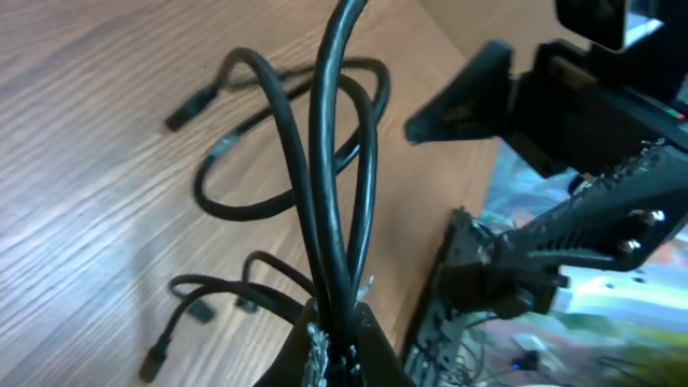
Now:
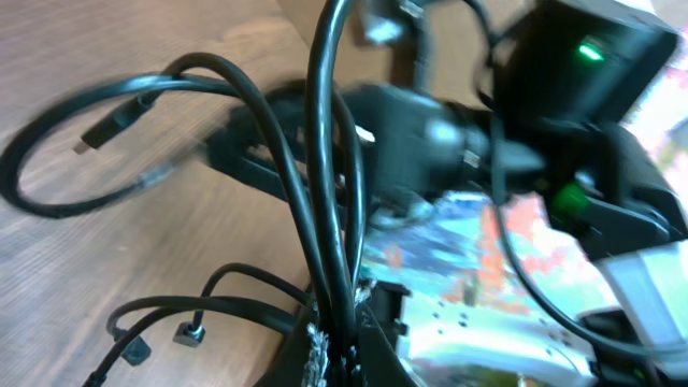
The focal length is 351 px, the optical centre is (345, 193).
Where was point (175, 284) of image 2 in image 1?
hidden
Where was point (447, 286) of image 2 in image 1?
hidden
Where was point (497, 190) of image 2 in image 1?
moved
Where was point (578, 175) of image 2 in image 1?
out of view
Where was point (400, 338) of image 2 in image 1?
[559, 289]
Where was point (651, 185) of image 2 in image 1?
out of view
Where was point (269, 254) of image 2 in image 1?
[404, 211]
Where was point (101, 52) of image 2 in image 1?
[252, 34]
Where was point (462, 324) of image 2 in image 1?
[638, 279]
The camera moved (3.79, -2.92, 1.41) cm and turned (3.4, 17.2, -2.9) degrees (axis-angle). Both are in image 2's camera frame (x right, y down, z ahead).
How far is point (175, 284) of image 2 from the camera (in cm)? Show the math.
Same point in image 1: hidden, so can't triangulate
Estimated depth ≈ 37.9 cm
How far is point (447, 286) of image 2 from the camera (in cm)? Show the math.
Same point in image 1: hidden, so can't triangulate
Estimated depth ≈ 112.4 cm
